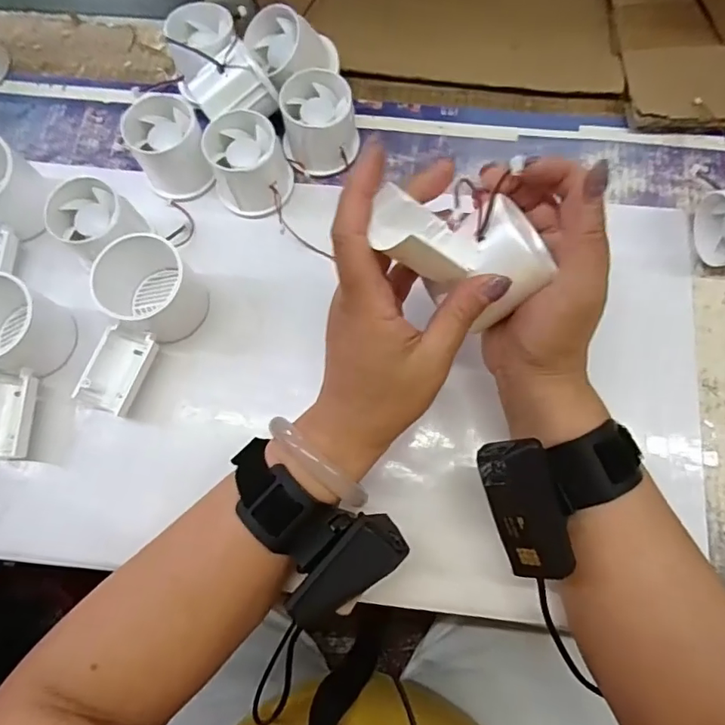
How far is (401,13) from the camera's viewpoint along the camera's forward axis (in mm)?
441

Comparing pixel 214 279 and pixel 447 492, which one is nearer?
pixel 447 492

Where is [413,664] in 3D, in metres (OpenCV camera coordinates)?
(0.049, 0.288, 0.484)

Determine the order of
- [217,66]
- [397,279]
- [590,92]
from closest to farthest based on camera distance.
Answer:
[397,279] < [217,66] < [590,92]

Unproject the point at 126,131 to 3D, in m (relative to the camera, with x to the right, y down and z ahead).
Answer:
(-0.166, -0.163, 0.358)

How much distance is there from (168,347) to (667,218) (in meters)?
0.374

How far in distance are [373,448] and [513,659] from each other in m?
0.271

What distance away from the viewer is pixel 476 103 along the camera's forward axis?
0.414 metres

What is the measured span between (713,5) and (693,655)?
1.530ft

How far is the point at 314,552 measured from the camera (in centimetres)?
27.4

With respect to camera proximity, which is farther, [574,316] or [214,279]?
[214,279]

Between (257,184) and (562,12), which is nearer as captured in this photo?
(257,184)

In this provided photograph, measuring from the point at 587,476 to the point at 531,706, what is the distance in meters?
0.248

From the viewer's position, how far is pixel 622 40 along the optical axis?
16.26 inches

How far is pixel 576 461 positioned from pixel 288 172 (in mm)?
285

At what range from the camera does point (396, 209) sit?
239 millimetres

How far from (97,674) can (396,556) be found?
158 mm

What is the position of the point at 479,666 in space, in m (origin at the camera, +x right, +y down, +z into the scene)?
(0.098, 0.256, 0.427)

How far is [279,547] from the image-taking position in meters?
0.267

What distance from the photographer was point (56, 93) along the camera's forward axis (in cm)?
43.0

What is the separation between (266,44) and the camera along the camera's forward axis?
38.0cm

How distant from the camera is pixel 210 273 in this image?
0.366 metres

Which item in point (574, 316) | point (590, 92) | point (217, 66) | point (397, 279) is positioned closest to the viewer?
point (574, 316)
